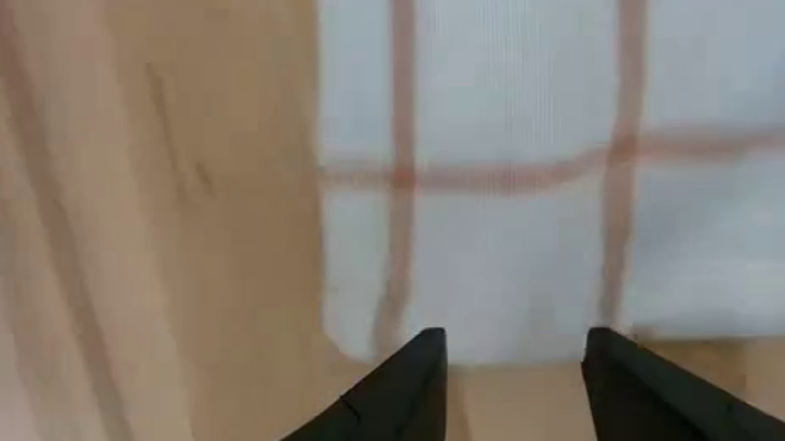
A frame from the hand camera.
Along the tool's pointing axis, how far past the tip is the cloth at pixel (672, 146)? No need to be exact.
~5 cm
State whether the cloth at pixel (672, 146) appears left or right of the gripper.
right
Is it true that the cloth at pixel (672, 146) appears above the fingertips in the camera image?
yes
